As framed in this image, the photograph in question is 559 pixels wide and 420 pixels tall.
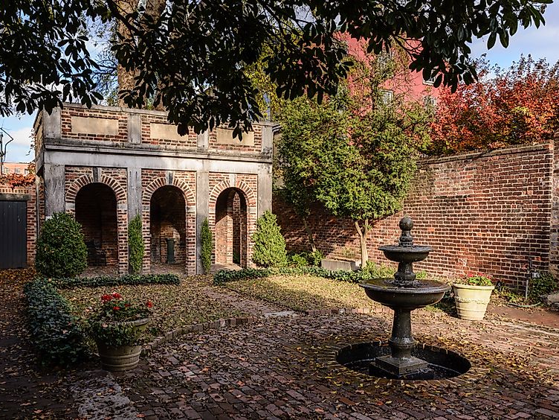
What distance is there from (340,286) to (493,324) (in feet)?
15.2

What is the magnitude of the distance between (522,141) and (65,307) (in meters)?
14.4

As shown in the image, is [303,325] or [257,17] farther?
[303,325]

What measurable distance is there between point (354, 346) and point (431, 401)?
7.11ft

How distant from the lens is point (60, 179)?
13168 mm

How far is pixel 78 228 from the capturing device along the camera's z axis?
12919mm

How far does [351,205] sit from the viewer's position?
13.8 metres

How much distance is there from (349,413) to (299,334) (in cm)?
318

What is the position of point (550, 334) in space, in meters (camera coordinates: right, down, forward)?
(4.54, 2.09, 8.03)

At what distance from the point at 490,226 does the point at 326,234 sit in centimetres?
626

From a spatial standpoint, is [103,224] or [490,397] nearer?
[490,397]

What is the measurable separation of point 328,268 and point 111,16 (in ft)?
39.1

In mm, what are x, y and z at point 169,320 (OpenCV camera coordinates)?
(-1984, 1996, 8565)

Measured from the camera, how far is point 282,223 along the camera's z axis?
1932cm

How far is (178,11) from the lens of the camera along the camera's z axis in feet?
19.7

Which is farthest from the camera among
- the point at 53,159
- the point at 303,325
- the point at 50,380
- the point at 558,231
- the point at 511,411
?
the point at 53,159

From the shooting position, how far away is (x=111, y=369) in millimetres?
5988

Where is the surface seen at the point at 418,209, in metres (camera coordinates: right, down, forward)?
(4.09, -0.01, 14.01)

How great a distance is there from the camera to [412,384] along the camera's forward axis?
562cm

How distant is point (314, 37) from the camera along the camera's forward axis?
5.24 meters

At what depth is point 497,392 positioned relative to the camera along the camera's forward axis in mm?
5354

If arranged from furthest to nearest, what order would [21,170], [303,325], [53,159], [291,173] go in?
[21,170]
[291,173]
[53,159]
[303,325]

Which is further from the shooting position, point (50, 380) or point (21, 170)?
point (21, 170)
